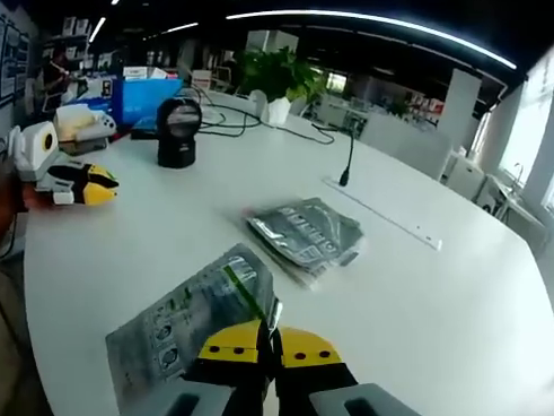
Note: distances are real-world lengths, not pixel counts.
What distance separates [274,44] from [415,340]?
5641mm

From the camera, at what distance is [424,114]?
417.4cm

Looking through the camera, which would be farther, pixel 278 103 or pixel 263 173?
pixel 278 103

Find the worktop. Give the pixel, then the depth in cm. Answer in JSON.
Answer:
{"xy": [446, 303], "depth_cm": 25.7}

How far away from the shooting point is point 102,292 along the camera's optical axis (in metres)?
0.184

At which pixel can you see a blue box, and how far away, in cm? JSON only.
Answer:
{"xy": [143, 100], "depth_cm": 61.6}

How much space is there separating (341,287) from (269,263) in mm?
91

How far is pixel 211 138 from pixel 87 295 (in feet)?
1.771

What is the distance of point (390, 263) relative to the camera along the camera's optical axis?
0.319 metres

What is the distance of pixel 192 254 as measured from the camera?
0.264 meters

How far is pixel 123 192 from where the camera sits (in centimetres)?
33.4

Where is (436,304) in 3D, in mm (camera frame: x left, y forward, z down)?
(-217, 255, 132)

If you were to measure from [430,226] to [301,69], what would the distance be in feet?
2.279

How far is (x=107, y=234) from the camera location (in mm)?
252

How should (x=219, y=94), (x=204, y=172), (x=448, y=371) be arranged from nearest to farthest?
(x=448, y=371) < (x=204, y=172) < (x=219, y=94)

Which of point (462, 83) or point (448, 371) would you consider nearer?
point (448, 371)

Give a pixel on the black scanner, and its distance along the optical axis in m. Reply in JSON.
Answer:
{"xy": [177, 131], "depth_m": 0.409}

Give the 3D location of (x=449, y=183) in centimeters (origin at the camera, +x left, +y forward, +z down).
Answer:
(-205.7, 230.8, -29.2)

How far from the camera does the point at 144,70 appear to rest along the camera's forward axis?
0.562m

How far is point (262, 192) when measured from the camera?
425 mm
